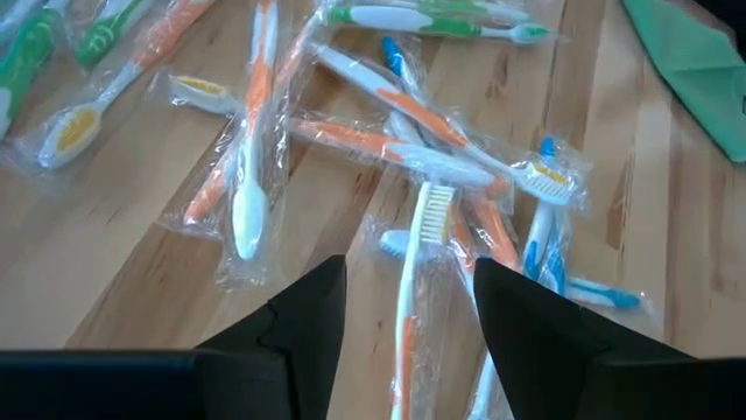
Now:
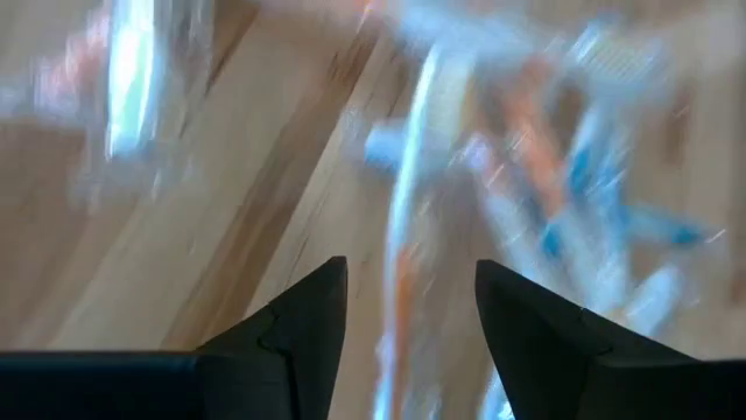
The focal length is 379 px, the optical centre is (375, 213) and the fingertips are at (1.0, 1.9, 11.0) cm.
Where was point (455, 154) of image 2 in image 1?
[442, 247]
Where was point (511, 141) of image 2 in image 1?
[481, 239]
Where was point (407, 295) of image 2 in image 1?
[411, 349]
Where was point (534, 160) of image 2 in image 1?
[497, 253]
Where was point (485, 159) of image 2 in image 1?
[463, 252]
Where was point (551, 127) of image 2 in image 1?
[509, 230]
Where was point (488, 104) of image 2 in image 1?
[463, 214]
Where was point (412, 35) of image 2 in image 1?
[410, 168]
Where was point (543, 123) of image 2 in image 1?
[503, 227]
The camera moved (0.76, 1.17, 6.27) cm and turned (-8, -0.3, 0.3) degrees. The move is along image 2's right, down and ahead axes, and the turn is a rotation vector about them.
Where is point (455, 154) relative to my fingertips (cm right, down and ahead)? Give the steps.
Match in image 1: (442, 247)
Lens distortion: small
Without the rotation = (442, 247) rotated by (8, 0.3, -0.3) degrees = (444, 194)
Shift in y = 194 - 154 = 40 px
Pixels from centre = 194 - 213 = -19 px
Depth = (focal length × move down - pixels from centre × move ahead) / shift = (379 × 1.17 - (-19) × 6.27) / 40 = (443.43 - (-119.13)) / 40 = 562.56 / 40 = 14.1 cm
Right of the camera = (x - centre x) × depth / focal length = (455 - 375) × 14.1 / 379 = 3.0 cm
Down from the camera = (y - centre y) × depth / focal length = (154 - 213) × 14.1 / 379 = -2.2 cm
From the fingertips = (right, down, depth) - fingertips = (3.0, -2.2, 14.1) - (1.0, 1.9, 11.0) = (2.0, -4.1, 3.1) cm
Between the fingers? no
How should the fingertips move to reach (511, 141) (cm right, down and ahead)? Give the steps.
Match in image 1: (481, 239)
Lens distortion: small
Without the rotation = (481, 239) rotated by (8, 0.3, -0.3) degrees = (483, 185)
Shift in y = 185 - 141 = 44 px
Pixels from centre = 185 - 213 = -28 px
Depth = (focal length × move down - pixels from centre × move ahead) / shift = (379 × 1.17 - (-28) × 6.27) / 44 = (443.43 - (-175.56)) / 44 = 618.99 / 44 = 14.1 cm
Right of the camera = (x - centre x) × depth / focal length = (511 - 375) × 14.1 / 379 = 5.1 cm
Down from the camera = (y - centre y) × depth / focal length = (141 - 213) × 14.1 / 379 = -2.7 cm
From the fingertips = (right, down, depth) - fingertips = (5.1, -2.7, 14.1) - (1.0, 1.9, 11.0) = (4.1, -4.6, 3.1) cm
Between the fingers? no
